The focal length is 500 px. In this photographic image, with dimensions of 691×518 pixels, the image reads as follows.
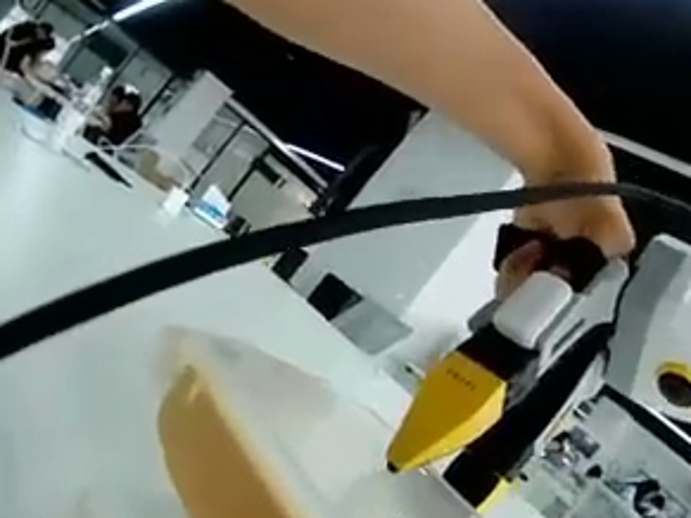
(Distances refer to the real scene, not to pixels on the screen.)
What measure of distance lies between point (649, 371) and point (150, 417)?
10.66 inches

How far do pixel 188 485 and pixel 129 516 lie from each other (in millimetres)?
84

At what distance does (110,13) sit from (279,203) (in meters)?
3.66

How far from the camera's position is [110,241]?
1.890ft

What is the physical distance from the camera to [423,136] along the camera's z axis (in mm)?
4153

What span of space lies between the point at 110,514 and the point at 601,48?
3256 millimetres

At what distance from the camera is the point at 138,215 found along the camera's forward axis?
89.7 cm

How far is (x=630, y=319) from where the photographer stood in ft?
0.67

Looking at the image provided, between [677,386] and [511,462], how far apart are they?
0.09 m

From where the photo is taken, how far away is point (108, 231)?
23.94 inches

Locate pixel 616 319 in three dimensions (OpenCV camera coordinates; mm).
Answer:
(129, 24, 214)

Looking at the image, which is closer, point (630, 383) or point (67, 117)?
point (630, 383)

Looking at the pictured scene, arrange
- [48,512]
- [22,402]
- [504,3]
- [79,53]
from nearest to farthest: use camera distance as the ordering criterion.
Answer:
[48,512], [22,402], [504,3], [79,53]

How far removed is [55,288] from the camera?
0.33m

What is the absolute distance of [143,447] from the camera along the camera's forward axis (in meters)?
0.23

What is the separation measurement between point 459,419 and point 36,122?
1272 mm

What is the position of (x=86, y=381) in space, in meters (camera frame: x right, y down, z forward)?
(-0.146, 0.062, 0.249)

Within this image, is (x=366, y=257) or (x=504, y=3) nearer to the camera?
(x=504, y=3)

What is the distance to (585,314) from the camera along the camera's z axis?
0.19 meters

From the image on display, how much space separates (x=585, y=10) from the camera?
2.44 metres

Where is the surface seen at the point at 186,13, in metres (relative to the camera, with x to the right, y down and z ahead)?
(-1.955, -3.199, 5.587)

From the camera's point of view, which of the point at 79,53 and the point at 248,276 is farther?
the point at 79,53

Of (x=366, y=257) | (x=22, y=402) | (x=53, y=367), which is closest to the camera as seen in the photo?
(x=22, y=402)
